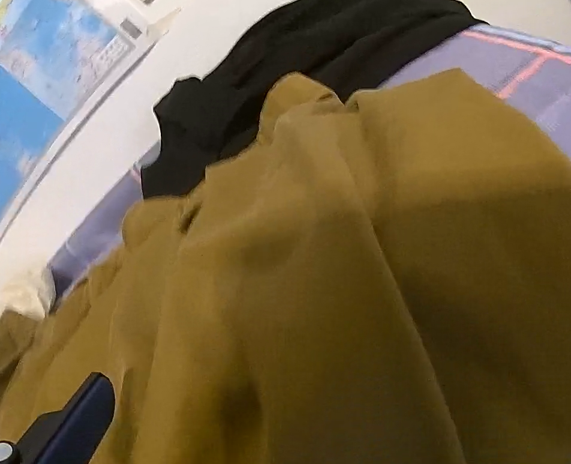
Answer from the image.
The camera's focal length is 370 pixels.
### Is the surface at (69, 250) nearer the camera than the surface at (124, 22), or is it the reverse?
The surface at (124, 22)

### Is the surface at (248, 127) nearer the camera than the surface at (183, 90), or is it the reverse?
The surface at (248, 127)

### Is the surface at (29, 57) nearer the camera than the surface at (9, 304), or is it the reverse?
The surface at (29, 57)

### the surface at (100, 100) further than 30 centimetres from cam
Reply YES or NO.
YES

